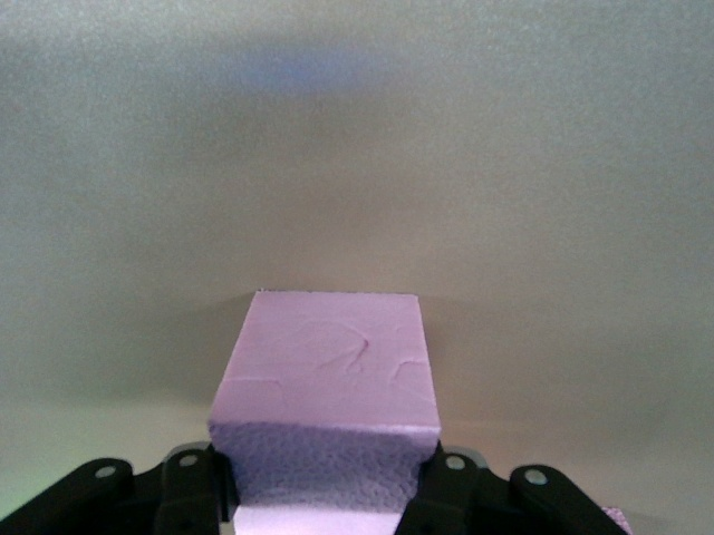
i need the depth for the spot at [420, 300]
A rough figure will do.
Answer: 16 cm
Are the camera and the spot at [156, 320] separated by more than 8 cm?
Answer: yes
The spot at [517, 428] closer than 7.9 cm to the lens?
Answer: no
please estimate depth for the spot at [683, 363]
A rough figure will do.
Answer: 17 cm
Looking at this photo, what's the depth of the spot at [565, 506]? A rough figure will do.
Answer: 10 cm
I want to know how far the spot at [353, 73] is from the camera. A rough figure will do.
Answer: 12 cm
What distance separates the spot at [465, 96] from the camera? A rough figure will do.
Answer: 12 cm
